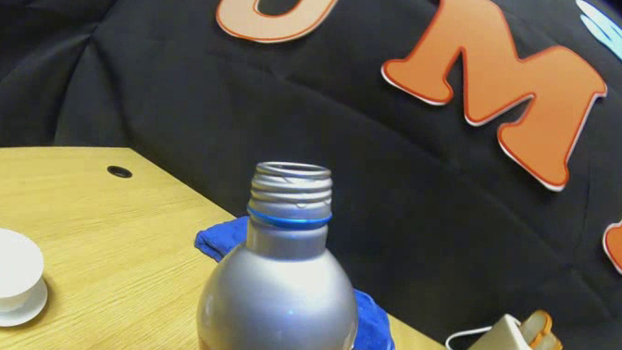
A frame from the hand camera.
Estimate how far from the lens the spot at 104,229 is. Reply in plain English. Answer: The distance between the camera and the spot at 104,229 comes out to 312 mm.
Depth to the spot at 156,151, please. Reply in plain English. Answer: In camera coordinates, the spot at 156,151 has a depth of 594 mm.
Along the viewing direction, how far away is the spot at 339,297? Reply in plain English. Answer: The spot at 339,297 lies at roughly 90 mm from the camera.
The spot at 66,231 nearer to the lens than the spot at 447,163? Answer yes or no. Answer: Yes.
